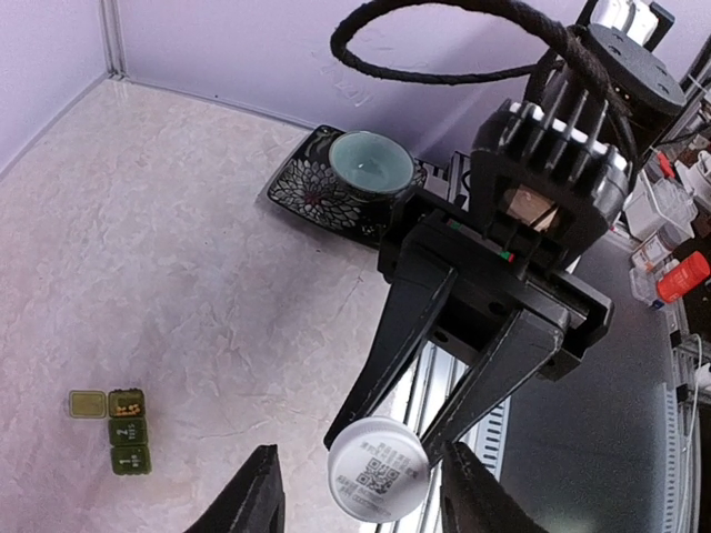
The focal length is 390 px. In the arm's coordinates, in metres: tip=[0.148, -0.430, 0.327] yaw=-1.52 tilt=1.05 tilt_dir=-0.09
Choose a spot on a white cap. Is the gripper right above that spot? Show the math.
White cap: at (379, 465)
Spot straight below the gripper: (361, 461)
Gap right in the image ≈ 0.003 m
Gap up in the image ≈ -0.002 m
Image right, in the arm's axes = (cos(yaw), sin(yaw)) = (cos(-1.52), sin(-1.52)) = (0.051, -0.999)
Image up, in the arm's axes = (-sin(yaw), cos(yaw)) = (0.999, 0.051)
Move = gap right × image right + gap up × image up = 0.003 × (0.051, -0.999) + (-0.002) × (0.999, 0.051) = (-0.002, -0.003) m
Target = tip + move = (0.148, -0.430) + (-0.002, -0.003) = (0.146, -0.433) m
Length of the move = √((-0.002)² + (-0.003)²) = 0.004 m
Lined up (within 0.02 m)? 0.004 < 0.02, so yes
